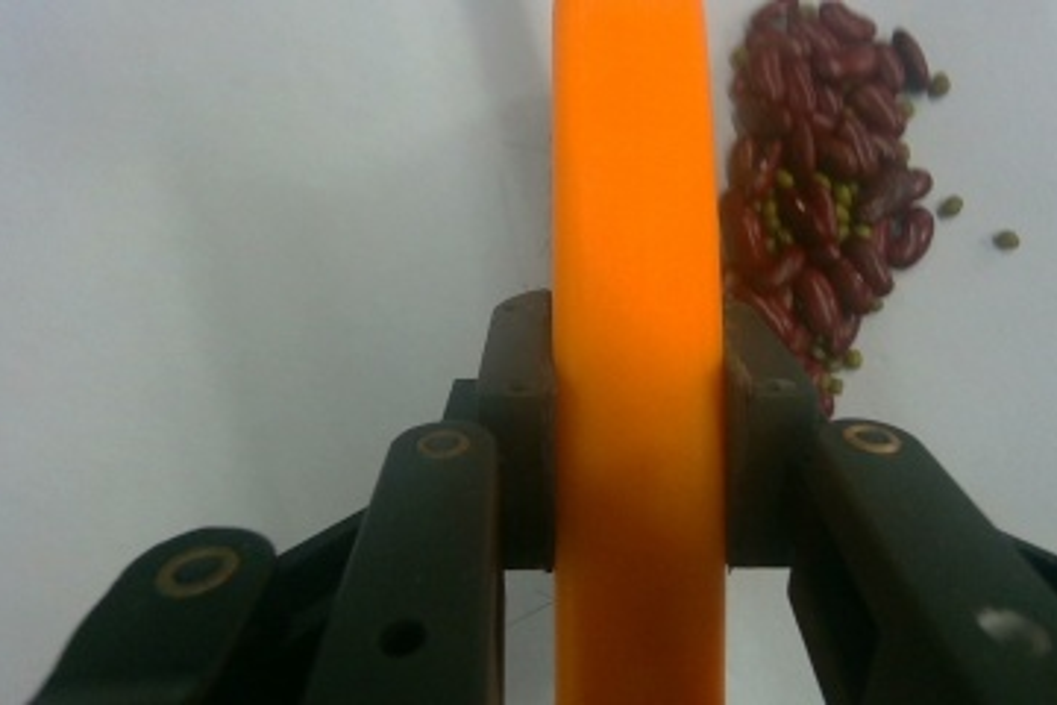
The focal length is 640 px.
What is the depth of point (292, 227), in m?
0.16
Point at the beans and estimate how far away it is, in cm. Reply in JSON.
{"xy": [823, 207], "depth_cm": 15.0}
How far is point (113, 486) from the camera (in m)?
0.15
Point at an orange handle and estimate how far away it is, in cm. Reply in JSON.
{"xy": [635, 365], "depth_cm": 8.2}
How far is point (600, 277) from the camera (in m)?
0.08
